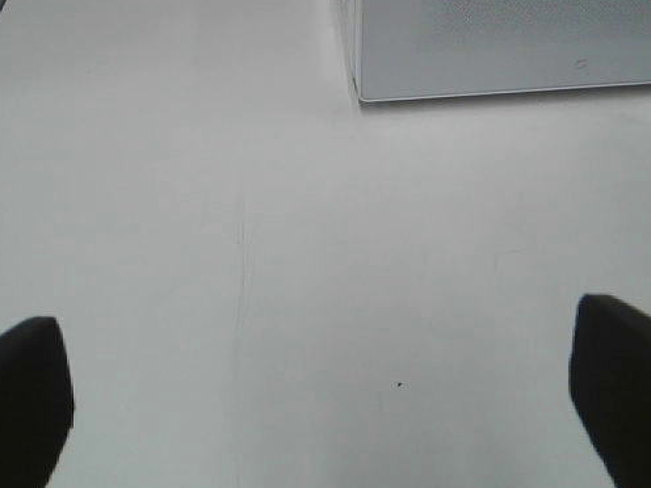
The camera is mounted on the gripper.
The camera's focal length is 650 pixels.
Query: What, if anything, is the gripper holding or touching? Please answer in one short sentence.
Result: The gripper does not appear to be holding anything.
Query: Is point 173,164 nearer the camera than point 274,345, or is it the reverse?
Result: point 274,345
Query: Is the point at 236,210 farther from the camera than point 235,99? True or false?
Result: false
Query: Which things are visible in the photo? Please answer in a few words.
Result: White surface, grey box-like object, black gripper fingers, dark speck.
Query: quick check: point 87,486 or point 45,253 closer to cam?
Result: point 87,486
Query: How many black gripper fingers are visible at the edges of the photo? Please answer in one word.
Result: Two
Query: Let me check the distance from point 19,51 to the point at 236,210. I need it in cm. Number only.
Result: 31.1
